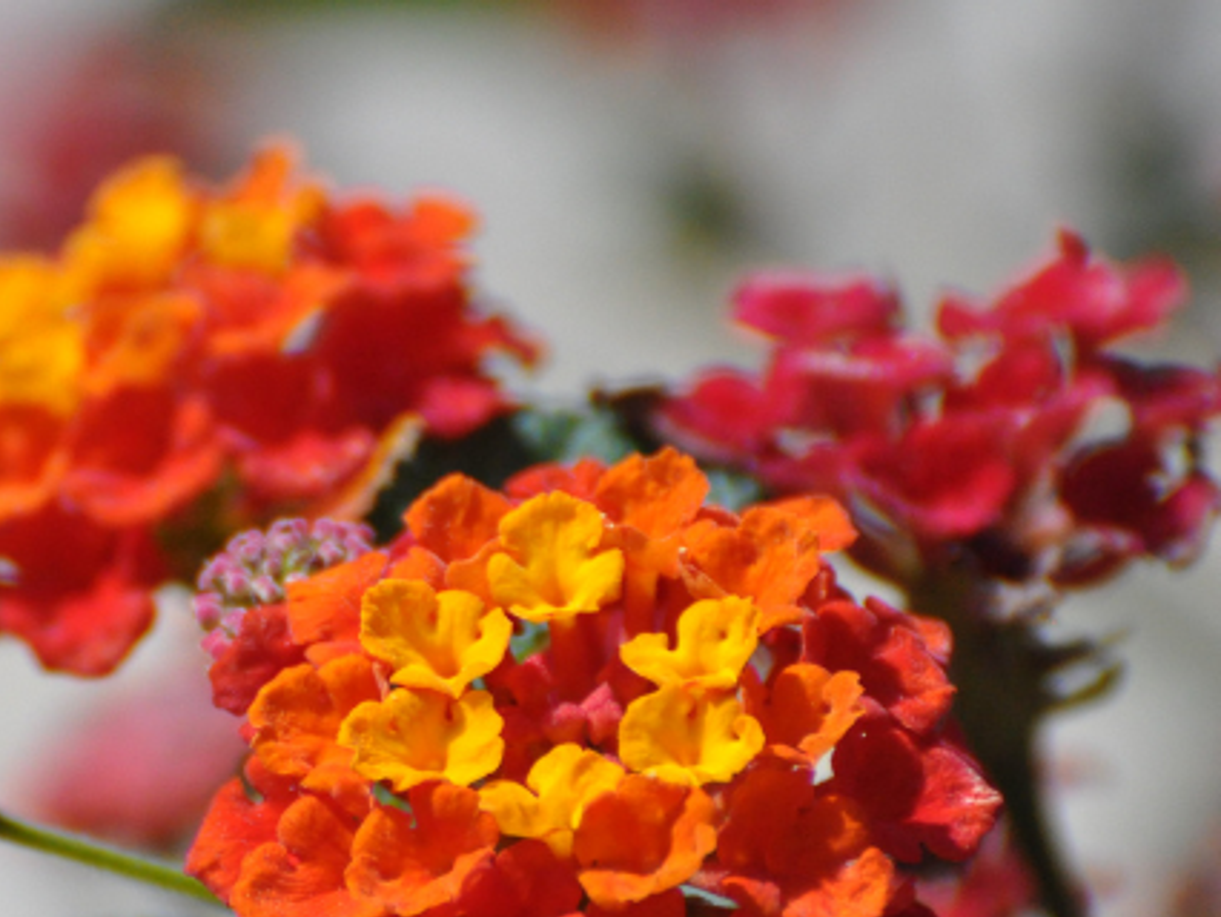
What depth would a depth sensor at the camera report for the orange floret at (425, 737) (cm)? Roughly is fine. 13 centimetres.
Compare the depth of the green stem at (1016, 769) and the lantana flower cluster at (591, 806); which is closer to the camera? The lantana flower cluster.
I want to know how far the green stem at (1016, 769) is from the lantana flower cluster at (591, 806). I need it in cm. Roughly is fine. 4 centimetres.
